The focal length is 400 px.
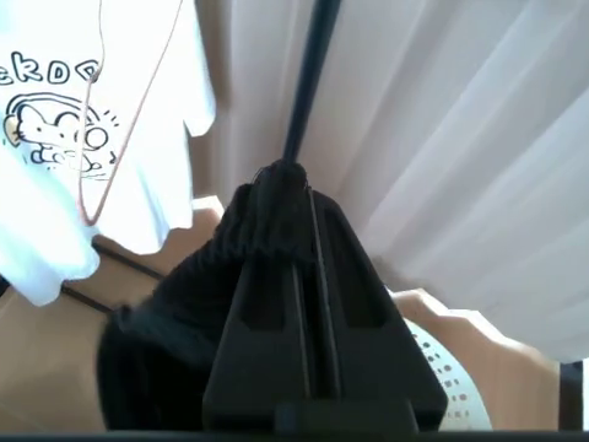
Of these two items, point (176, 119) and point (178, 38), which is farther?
point (176, 119)

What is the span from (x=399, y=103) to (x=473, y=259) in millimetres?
529

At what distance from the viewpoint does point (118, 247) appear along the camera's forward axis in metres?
1.258

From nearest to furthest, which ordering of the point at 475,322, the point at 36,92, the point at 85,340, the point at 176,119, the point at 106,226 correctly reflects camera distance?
the point at 36,92, the point at 176,119, the point at 106,226, the point at 85,340, the point at 475,322

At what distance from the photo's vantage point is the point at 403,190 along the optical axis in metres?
0.994

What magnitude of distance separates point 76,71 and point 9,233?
1.174ft

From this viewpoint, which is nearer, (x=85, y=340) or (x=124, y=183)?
(x=124, y=183)

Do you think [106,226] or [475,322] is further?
[475,322]

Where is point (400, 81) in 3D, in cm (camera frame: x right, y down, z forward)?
(20.1, -26.5, 77.2)

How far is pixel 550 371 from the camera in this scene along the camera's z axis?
1361 mm

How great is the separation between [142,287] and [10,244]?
1.779 feet

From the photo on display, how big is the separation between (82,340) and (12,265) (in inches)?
18.66

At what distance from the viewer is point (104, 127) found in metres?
0.598

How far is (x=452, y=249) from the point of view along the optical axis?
1.109 m

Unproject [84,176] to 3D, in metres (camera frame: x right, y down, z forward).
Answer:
(-0.377, -0.080, 0.690)

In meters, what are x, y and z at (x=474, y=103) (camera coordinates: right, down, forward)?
(0.324, -0.212, 0.741)

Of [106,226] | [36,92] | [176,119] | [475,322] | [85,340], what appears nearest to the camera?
[36,92]

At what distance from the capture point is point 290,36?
30.90 inches

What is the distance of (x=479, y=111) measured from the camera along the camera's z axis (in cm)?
74.9

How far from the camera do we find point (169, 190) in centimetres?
82.0

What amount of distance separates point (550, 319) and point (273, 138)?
956 mm

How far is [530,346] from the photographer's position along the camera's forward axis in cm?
137.3

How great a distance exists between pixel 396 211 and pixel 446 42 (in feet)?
1.567
